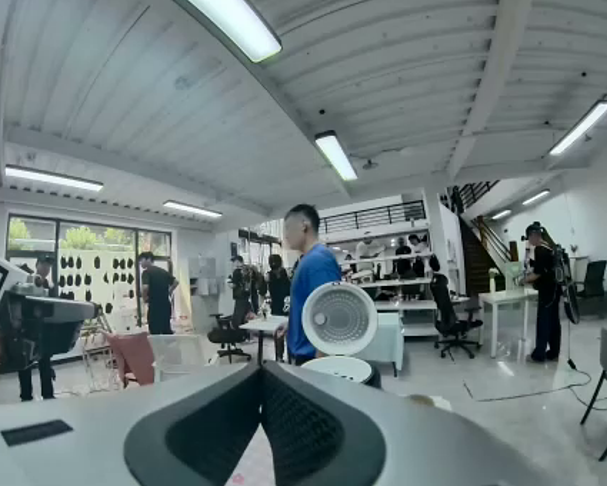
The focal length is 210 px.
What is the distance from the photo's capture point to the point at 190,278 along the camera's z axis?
455.2 cm

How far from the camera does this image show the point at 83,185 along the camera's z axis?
1779 millimetres

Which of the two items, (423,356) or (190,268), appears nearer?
(423,356)

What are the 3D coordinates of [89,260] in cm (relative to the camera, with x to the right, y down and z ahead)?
(-410.2, 28.7, 292.4)

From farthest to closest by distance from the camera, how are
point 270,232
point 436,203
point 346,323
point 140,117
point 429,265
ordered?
1. point 270,232
2. point 436,203
3. point 429,265
4. point 140,117
5. point 346,323

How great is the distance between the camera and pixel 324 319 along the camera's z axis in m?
0.779

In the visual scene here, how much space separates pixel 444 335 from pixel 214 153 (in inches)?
157.87

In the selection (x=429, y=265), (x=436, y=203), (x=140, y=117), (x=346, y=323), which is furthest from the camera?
(x=436, y=203)

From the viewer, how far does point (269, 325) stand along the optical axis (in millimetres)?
2261

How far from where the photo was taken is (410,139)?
2722 mm

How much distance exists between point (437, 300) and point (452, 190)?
3.999m

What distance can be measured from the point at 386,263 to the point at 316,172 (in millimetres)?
1971

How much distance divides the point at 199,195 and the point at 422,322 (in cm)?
454.7

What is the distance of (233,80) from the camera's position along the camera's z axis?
4.931 feet

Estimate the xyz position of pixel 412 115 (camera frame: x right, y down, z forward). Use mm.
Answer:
(1268, -1447, 2215)

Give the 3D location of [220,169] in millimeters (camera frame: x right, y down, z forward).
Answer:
(-1201, -1116, 2970)

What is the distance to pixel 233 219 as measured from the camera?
15.981ft

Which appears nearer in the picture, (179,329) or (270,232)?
(179,329)

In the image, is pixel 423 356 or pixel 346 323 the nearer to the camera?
pixel 346 323

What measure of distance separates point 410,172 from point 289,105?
2.773 metres

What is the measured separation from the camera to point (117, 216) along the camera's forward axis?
3375mm

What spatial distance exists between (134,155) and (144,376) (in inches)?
102.36

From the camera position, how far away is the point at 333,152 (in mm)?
2236
